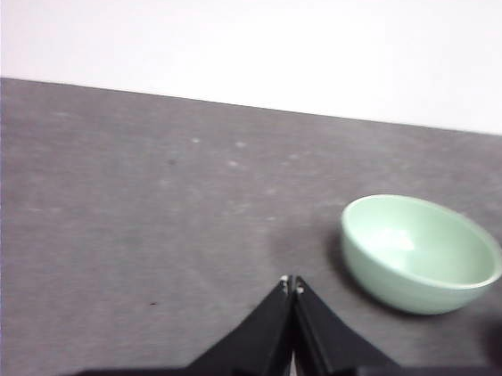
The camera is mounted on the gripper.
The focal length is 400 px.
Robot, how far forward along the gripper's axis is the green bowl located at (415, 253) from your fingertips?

That'd be 25 cm.

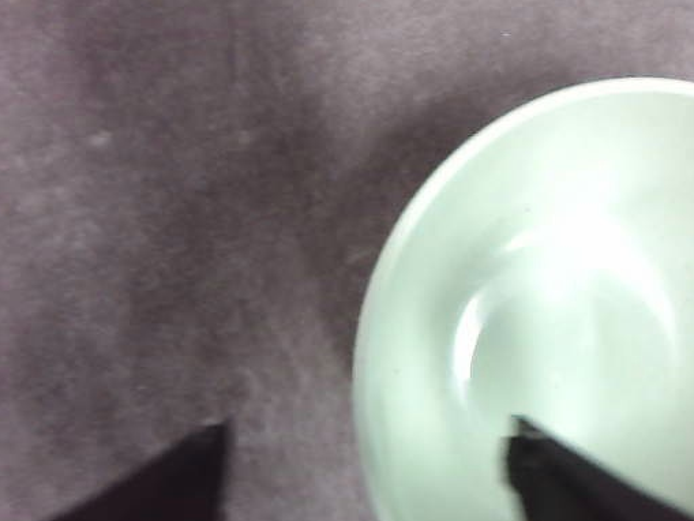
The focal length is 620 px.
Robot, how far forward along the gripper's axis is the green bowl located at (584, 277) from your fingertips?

That'd be 7 cm.

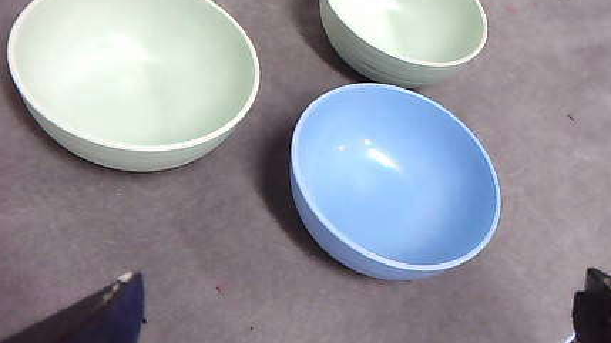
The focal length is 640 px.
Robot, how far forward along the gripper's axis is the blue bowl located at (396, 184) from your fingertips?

That'd be 30 cm.

